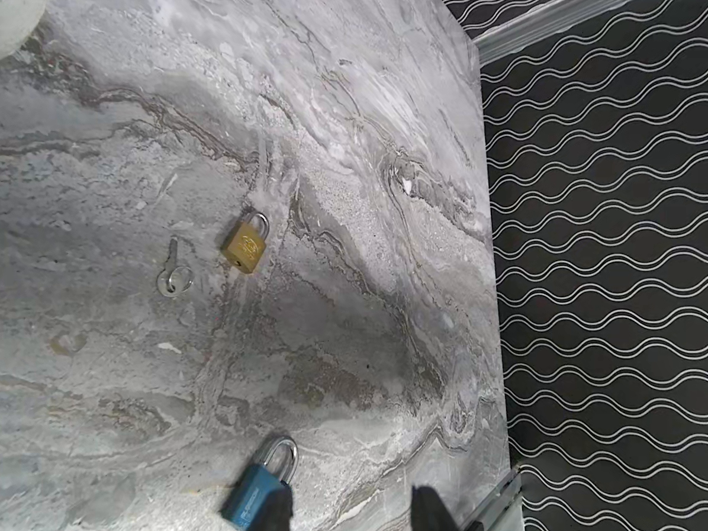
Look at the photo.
Input: what is distance of the surface at <617, 402> to the camera
(Unit: metres) No need to be exact.
Output: about 0.60 m
Input: Give an estimate of the distance between the surface at <90, 192> and the surface at <617, 402>. (Unit: metres) No need to be exact.
Output: about 0.71 m
Input: Checking: how far is the surface at <370, 115> from my camera right now? (Unit: metres) No need to be exact.
Output: about 0.43 m
Input: I need to know which of the surface at <202, 298> and the surface at <556, 240> is farther from the camera.
Output: the surface at <556, 240>
Input: Can you tell how far the surface at <90, 192> is from the camera? (Unit: metres) No need to be exact.
Output: about 0.21 m
Input: For this image, determine the depth of the surface at <129, 2>. (Unit: metres) No need to be exact.
Output: about 0.24 m
Input: Distance, the surface at <129, 2> to the surface at <556, 240>? (Unit: metres) No need to be exact.
Output: about 0.66 m
Input: From where this photo was taken, how far away is the surface at <166, 422>? (Unit: metres) No need to be exact.
Output: about 0.23 m
